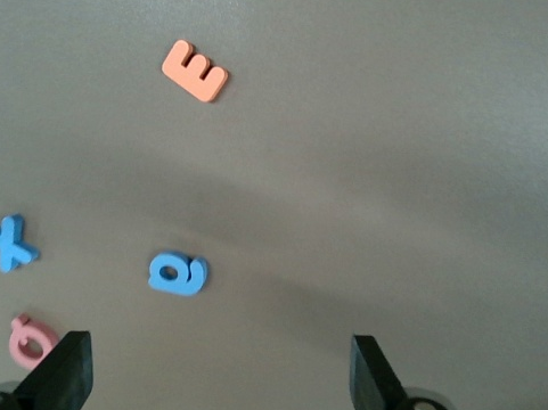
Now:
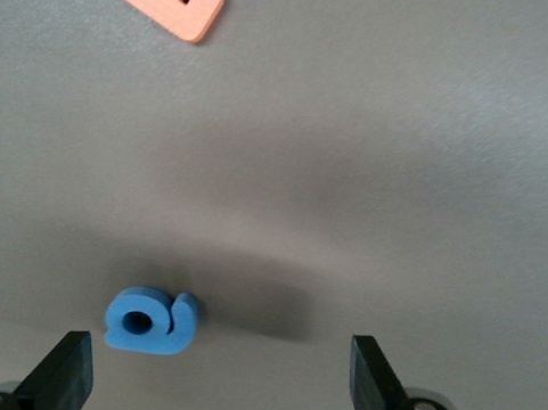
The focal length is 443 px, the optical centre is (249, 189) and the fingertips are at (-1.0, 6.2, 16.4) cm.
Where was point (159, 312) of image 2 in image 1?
[182, 267]
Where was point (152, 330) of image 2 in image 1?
[177, 279]
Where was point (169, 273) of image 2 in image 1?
[189, 243]
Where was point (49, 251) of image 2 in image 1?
[117, 224]
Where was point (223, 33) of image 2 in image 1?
[227, 96]
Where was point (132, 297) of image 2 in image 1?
[166, 257]
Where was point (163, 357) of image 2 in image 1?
[184, 296]
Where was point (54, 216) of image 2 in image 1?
[121, 203]
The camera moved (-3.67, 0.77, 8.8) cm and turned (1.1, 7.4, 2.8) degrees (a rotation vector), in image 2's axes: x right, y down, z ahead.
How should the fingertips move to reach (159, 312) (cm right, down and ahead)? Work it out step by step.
In image 1: (182, 267)
Lens distortion: small
With the camera's turn undone = (182, 267) rotated by (-1.1, -7.4, -2.8) degrees = (126, 283)
Disparity in x = 126 - 159 = -33 px
Pixels from centre = 126 - 249 = -123 px
Depth = (focal length * move right - pixels from centre * move ahead) / disparity = (443 * (-3.67) - (-123) * 8.8) / (-33) = (-1625.81 - (-1082.4)) / (-33) = -543.41 / (-33) = 16.5 cm
Right of the camera = (x - centre x) * depth / focal length = (159 - 249) * 16.5 / 443 = -3.4 cm
Down from the camera = (y - centre y) * depth / focal length = (312 - 189) * 16.5 / 443 = 4.6 cm
Offset = (right, down, depth) - fingertips = (-3.4, 4.6, 16.5) - (-1.0, 6.2, 16.4) = (-2.4, -1.6, 0.1) cm
Would closing now pinch that exact spot? maybe
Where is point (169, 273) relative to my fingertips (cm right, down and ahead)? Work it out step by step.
In image 1: (189, 243)
Lens distortion: small
With the camera's turn undone = (189, 243) rotated by (-1.1, -7.4, -2.8) degrees = (132, 258)
Disparity in x = 132 - 169 = -37 px
Pixels from centre = 132 - 249 = -117 px
Depth = (focal length * move right - pixels from centre * move ahead) / disparity = (443 * (-3.67) - (-117) * 8.8) / (-37) = (-1625.81 - (-1029.6)) / (-37) = -596.21 / (-37) = 16.1 cm
Right of the camera = (x - centre x) * depth / focal length = (169 - 249) * 16.1 / 443 = -2.9 cm
Down from the camera = (y - centre y) * depth / focal length = (273 - 189) * 16.1 / 443 = 3.1 cm
Offset = (right, down, depth) - fingertips = (-2.9, 3.1, 16.1) - (-1.0, 6.2, 16.4) = (-1.9, -3.1, -0.3) cm
Would closing now pinch that exact spot? no
